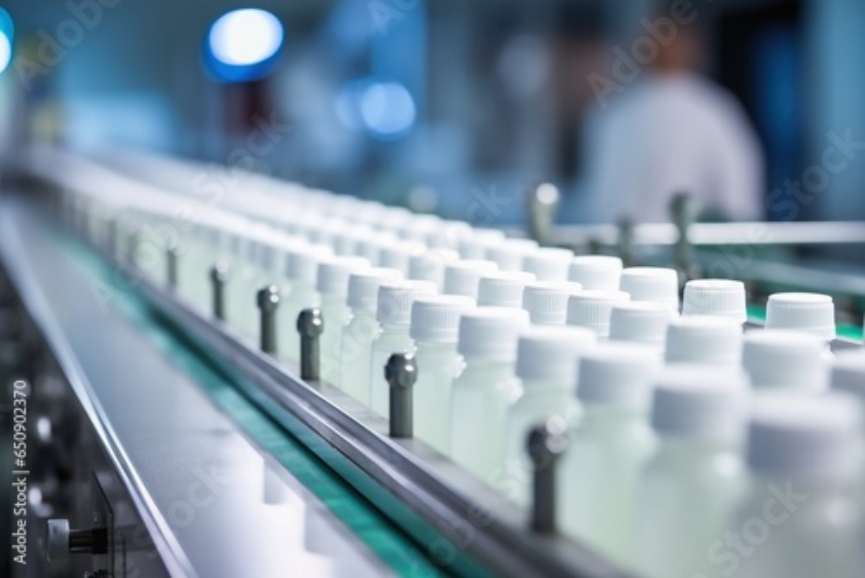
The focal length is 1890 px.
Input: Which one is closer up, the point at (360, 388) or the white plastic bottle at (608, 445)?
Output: the white plastic bottle at (608, 445)
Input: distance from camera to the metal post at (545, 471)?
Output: 72.0 centimetres
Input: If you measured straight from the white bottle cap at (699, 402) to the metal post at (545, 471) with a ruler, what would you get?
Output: 6.5 centimetres
